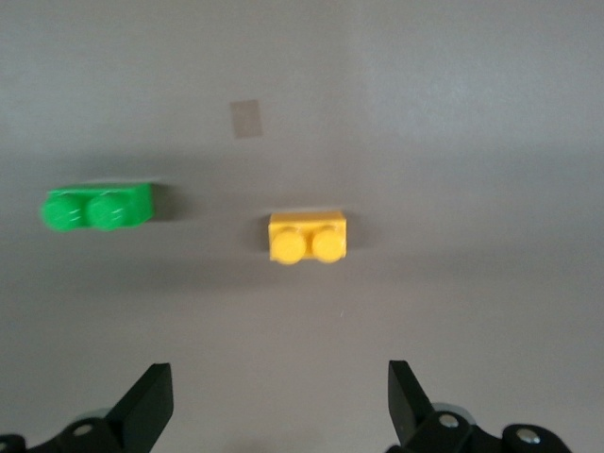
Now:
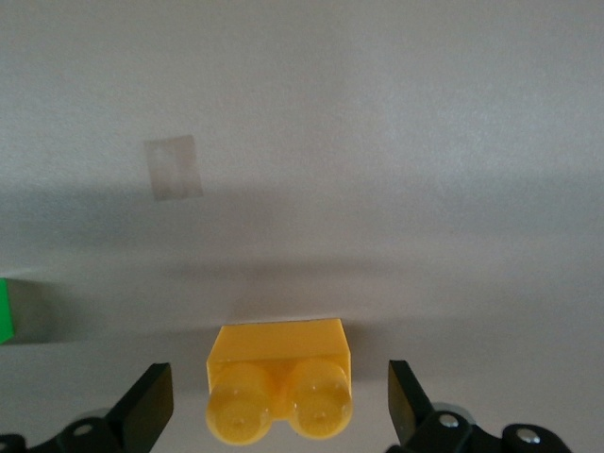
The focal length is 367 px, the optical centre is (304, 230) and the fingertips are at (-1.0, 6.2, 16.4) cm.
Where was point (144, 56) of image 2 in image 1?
[227, 50]
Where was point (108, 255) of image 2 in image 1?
[207, 170]
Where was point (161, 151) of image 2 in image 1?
[239, 108]
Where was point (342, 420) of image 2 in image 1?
[341, 248]
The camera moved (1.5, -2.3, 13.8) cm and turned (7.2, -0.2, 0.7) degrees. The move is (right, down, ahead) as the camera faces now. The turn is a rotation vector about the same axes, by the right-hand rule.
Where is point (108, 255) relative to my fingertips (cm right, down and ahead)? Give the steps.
Match in image 1: (207, 170)
Lens distortion: small
Corrected for the turn = (207, 170) rotated by (-7.2, 0.2, -0.7) degrees = (209, 218)
Parallax in x = 209 - 108 = 101 px
Pixels from centre = 209 - 304 = -95 px
Depth = (focal length · move right - pixels from centre · move ahead) / parallax = (367 · 1.5 - (-95) · 13.8) / 101 = (550.5 - (-1311)) / 101 = 1861.5 / 101 = 18.4 cm
Right of the camera ≈ -10.0 cm
Down from the camera ≈ 1.3 cm
From the fingertips = (right, down, depth) - fingertips = (-10.0, 1.3, 18.4) - (-1.0, 6.2, 16.4) = (-9.0, -4.9, 2.0) cm
Between the fingers? no
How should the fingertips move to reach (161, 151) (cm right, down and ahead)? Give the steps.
Match in image 1: (239, 108)
Lens distortion: small
Corrected for the turn = (239, 108) rotated by (-7.2, 0.2, -0.7) degrees = (241, 158)
Parallax in x = 241 - 161 = 80 px
Pixels from centre = 241 - 304 = -63 px
Depth = (focal length · move right - pixels from centre · move ahead) / parallax = (367 · 1.5 - (-63) · 13.8) / 80 = (550.5 - (-869.4)) / 80 = 1419.9 / 80 = 17.7 cm
Right of the camera = (x - centre x) · depth / focal length = (161 - 304) · 17.7 / 367 = -6.9 cm
Down from the camera = (y - centre y) · depth / focal length = (151 - 230) · 17.7 / 367 = -3.8 cm
From the fingertips = (right, down, depth) - fingertips = (-6.9, -3.8, 17.7) - (-1.0, 6.2, 16.4) = (-5.9, -10.0, 1.3) cm
Between the fingers? no
